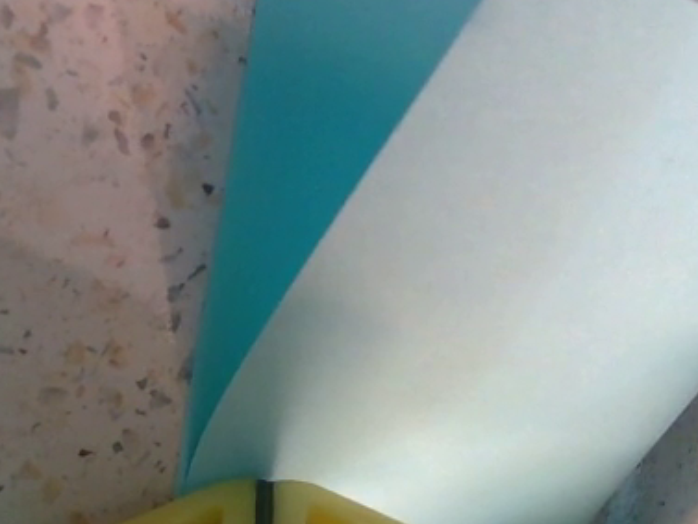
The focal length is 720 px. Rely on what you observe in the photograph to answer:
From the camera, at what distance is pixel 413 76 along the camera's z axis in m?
0.088

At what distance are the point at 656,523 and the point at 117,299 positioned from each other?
16.9 centimetres

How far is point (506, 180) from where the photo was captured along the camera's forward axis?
10.0 centimetres

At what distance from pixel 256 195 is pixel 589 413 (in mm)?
86

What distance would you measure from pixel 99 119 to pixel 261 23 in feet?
0.068

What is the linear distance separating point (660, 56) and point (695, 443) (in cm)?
11.9

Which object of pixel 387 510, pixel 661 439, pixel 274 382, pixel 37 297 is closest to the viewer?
pixel 37 297

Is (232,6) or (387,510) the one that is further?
(387,510)

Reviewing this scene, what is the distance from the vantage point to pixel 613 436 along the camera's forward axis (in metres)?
0.148

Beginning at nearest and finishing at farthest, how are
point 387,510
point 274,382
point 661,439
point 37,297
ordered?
point 37,297
point 274,382
point 387,510
point 661,439

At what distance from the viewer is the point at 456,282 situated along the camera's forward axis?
10.1cm

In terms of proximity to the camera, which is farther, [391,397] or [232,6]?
[391,397]

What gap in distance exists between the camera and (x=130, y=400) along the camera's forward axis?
77mm

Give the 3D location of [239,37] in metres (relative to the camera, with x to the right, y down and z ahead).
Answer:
(-0.011, -0.023, 0.074)

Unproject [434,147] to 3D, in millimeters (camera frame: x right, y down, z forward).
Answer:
(10, -14, 92)

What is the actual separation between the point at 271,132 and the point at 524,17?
0.131 ft

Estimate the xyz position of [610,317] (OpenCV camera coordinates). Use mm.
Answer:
(44, 9, 128)

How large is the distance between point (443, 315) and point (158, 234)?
4.4cm

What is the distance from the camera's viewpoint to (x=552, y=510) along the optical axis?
5.69 inches

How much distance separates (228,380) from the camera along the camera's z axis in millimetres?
85

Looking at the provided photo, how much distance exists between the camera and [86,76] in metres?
0.064

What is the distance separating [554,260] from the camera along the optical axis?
0.112m

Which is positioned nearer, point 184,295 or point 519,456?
point 184,295
